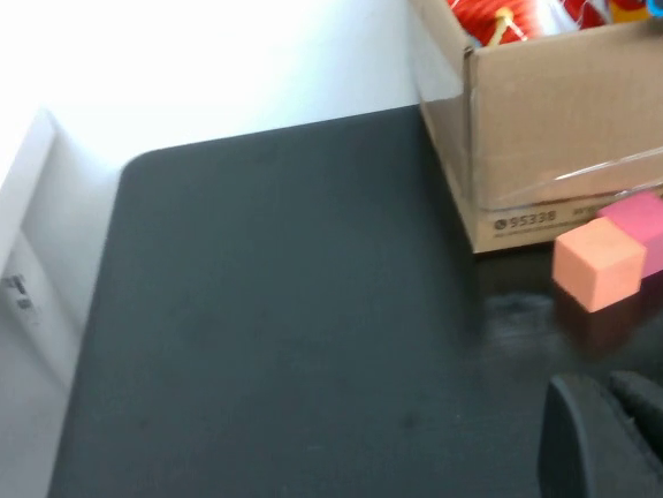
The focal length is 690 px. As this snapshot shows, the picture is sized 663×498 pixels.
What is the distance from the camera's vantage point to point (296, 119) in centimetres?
63.0

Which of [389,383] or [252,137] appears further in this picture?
[252,137]

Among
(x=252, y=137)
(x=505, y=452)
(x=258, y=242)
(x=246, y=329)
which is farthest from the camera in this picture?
(x=252, y=137)

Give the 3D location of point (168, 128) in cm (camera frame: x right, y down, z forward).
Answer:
(-14.6, -10.8, 62.4)

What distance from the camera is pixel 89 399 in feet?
1.357

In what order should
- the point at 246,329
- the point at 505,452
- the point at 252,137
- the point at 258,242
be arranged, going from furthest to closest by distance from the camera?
the point at 252,137 → the point at 258,242 → the point at 246,329 → the point at 505,452

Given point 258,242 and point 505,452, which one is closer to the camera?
point 505,452

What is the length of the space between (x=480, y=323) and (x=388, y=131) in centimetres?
23.2

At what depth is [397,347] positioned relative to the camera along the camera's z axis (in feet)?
1.347

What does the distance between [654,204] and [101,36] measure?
437 mm

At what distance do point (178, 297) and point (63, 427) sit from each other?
110mm

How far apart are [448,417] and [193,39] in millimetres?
381

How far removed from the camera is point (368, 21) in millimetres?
583

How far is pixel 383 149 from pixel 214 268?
0.179 metres

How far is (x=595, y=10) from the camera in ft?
1.453

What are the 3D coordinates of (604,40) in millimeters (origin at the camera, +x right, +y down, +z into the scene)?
(141, -108, 364)

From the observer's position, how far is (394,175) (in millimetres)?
544

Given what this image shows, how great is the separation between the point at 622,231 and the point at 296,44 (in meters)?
0.312

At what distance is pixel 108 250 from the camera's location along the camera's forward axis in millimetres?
522

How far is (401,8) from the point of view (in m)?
0.578

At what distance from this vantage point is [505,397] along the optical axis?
1.229 feet

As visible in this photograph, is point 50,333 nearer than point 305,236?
No

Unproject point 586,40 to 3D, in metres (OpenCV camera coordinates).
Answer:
(0.131, -0.107, 0.363)
